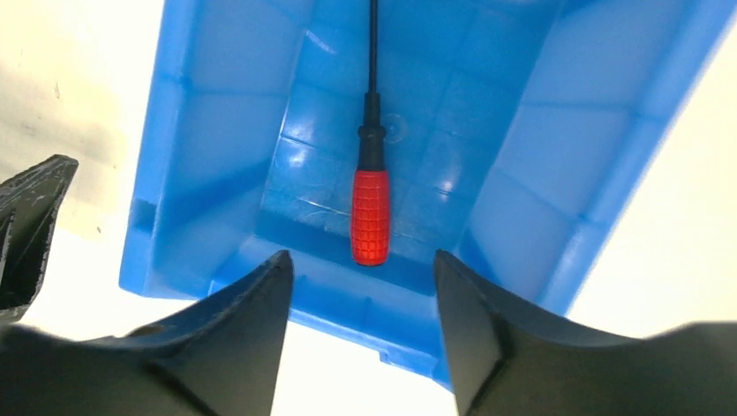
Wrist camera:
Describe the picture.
A red-and-black handled tool with a thin dark shaft lies in a blue plastic bin on a pale surface, with dark gripper fingers at the bottom and a black object at the left edge.

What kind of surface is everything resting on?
Everything rests on a plain, brightly lit white or cream surface.

Range to the screwdriver at (370, 215)?
Approx. 22.0 centimeters

Out of the translucent blue bin at (214, 153) and the spot at (180, 325), which one is the farther away?
The translucent blue bin at (214, 153)

